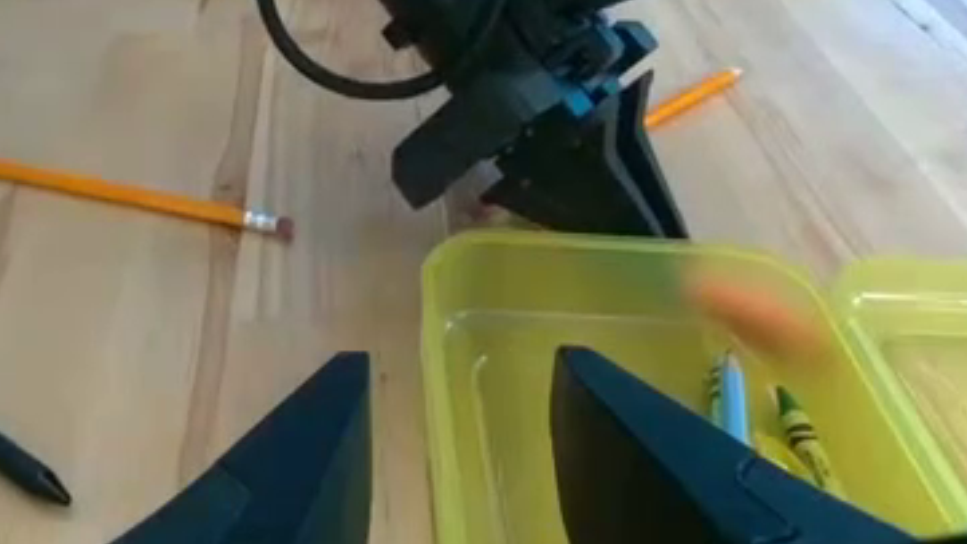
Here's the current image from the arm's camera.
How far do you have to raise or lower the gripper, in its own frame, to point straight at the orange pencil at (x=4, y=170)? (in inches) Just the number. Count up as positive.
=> -2.2
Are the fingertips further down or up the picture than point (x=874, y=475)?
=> up
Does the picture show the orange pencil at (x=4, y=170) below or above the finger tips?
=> above
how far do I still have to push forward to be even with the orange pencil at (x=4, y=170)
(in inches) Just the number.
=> 11.2
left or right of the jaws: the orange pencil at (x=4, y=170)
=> left
